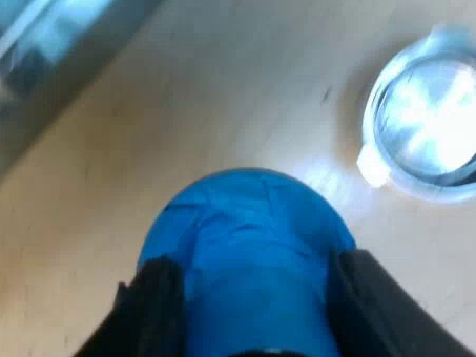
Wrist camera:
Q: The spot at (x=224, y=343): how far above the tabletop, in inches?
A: 7.0
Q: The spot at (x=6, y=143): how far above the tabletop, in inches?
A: 1.6
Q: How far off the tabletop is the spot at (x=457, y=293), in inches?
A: 0.0
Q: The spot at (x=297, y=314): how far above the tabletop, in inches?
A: 6.7
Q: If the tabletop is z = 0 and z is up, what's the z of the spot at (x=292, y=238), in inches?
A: 5.4
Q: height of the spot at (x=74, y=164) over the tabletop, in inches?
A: 0.0
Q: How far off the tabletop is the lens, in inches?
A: 10.5
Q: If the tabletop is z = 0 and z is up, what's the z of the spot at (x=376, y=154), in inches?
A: 0.8
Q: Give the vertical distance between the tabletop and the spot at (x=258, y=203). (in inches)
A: 5.1
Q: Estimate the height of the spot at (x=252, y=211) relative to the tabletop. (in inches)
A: 5.2
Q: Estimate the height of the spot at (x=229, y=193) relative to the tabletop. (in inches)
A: 5.0
